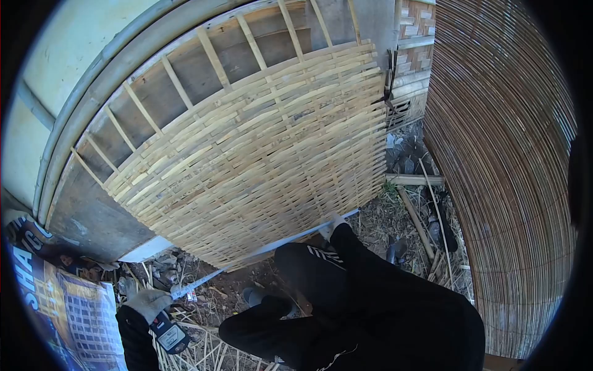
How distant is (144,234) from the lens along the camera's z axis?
0.732 meters

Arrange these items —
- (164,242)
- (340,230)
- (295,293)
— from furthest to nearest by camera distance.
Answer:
(164,242), (295,293), (340,230)

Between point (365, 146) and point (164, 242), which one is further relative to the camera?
point (164, 242)

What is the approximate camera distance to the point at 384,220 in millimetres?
948

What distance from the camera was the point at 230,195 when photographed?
60.1cm

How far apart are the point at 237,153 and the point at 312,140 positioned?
238 millimetres

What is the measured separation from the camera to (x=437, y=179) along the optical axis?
0.878 m

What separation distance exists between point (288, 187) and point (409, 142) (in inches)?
36.52

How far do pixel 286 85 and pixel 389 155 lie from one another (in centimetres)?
84.3

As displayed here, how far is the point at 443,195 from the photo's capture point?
0.892m

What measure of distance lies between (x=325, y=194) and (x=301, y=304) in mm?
553

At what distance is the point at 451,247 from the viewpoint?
2.542ft

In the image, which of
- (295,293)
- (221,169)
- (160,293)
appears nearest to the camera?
(160,293)

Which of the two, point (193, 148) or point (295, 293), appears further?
point (295, 293)

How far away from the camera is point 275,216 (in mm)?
747

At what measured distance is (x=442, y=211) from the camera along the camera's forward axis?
2.734ft

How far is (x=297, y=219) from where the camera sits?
2.677 feet

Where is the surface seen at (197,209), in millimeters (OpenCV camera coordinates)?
(-324, 91, 581)

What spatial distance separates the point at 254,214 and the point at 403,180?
83.2cm

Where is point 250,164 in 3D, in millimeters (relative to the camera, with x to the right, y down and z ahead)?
(-130, -55, 559)

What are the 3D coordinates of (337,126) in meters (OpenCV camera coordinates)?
(0.143, -0.187, 0.601)

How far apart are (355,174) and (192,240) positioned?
74.2 cm
